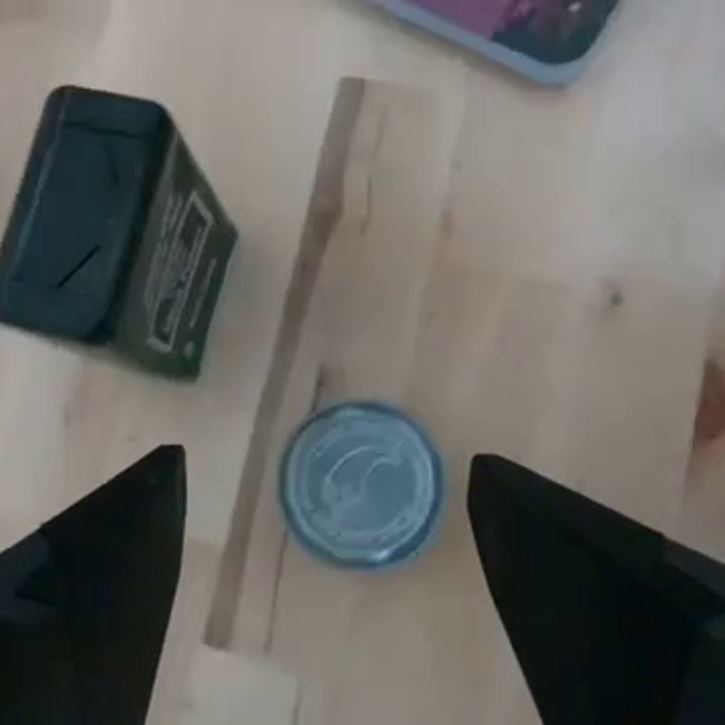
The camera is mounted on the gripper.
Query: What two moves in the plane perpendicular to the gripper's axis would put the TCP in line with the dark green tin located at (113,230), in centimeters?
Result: 4.4 centimeters left and 3.4 centimeters up
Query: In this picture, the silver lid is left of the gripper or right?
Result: right
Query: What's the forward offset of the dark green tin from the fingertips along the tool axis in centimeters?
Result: about 4.2 centimeters
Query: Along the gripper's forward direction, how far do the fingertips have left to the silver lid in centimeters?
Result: about 7.6 centimeters
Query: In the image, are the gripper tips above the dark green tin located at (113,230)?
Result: no
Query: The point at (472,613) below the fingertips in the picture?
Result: yes
